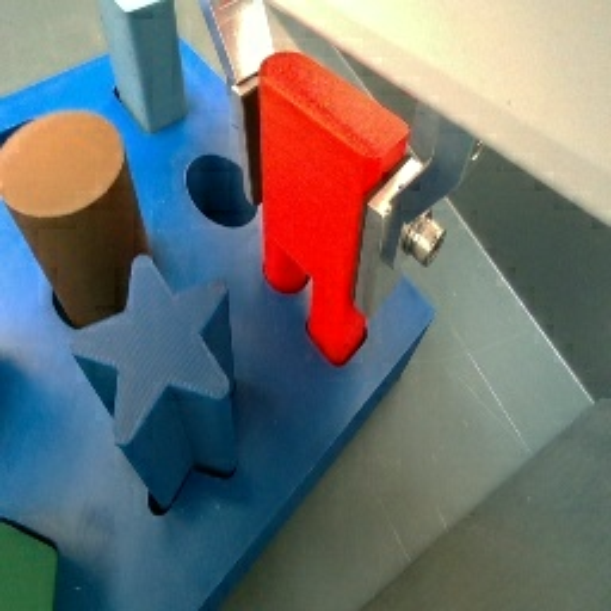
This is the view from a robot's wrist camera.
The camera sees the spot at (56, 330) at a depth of 0.148 m.
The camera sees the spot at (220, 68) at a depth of 0.325 m.
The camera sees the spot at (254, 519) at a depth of 0.129 m.
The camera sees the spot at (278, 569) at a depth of 0.166 m.
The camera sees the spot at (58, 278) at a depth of 0.128 m.
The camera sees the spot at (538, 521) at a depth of 0.164 m.
